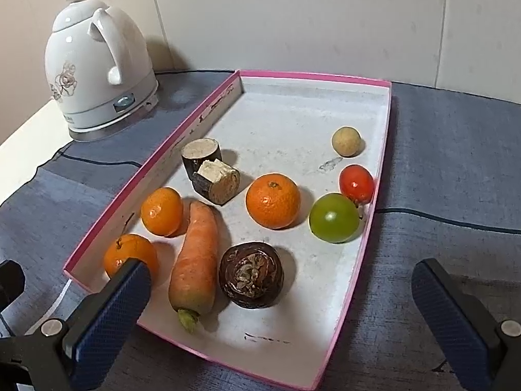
Is a right pan the correct fix for the small shiny red tomato at (354, 179) being off-centre?
Yes
If the carrot at (191, 293) tows the small smooth beige ball at (346, 142) behind it, which way is the pair heading in the image, left or right?
Left
If the picture were gradually cropped from its right side, which of the glossy green ball-shaped fruit at (334, 216) or the carrot at (191, 293) would survive longer?
The carrot
